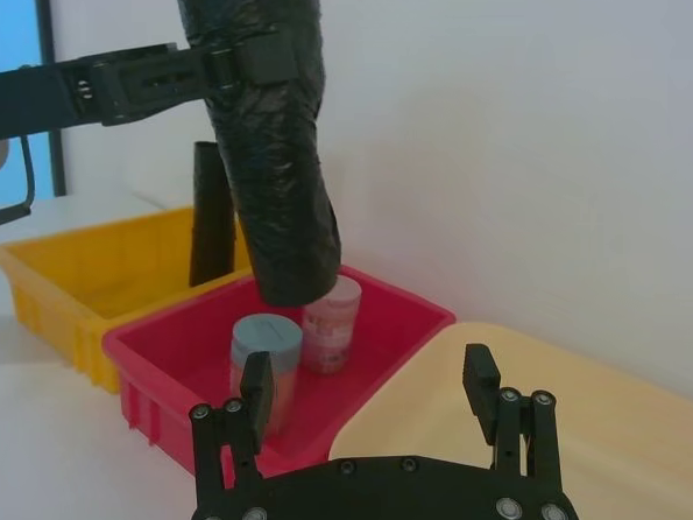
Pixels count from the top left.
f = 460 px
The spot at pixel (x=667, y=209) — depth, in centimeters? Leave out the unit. 35.4
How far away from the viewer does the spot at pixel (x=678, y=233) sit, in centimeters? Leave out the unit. 35.5
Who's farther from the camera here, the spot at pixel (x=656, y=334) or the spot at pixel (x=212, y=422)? spot at pixel (x=656, y=334)
